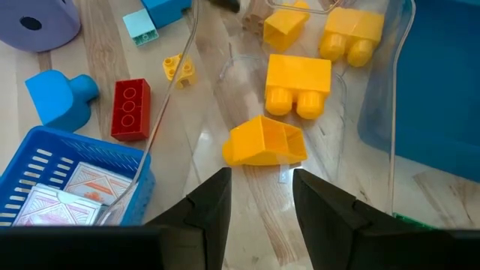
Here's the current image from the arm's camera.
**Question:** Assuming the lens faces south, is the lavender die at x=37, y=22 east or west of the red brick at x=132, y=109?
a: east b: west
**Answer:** a

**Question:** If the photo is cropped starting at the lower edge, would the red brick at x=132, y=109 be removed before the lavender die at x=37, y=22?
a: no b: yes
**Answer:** b

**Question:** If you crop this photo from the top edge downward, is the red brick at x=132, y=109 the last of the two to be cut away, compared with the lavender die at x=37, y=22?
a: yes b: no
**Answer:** a

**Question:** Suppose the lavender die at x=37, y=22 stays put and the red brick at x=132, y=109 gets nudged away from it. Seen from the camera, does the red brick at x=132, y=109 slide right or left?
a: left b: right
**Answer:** b

